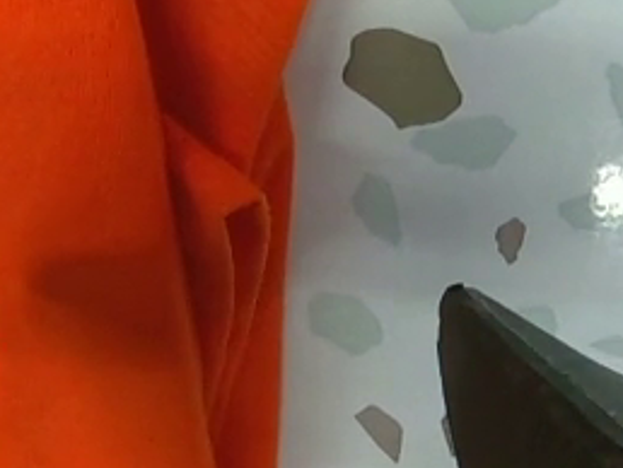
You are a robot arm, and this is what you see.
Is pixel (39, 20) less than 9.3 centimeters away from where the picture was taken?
No
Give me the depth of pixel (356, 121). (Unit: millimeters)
171 millimeters
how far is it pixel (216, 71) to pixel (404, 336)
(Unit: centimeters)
6.7 centimeters
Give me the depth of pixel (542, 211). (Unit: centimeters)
17.3 centimeters
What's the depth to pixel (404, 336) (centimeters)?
18.6 centimeters
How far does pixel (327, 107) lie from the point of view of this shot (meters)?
0.171 meters
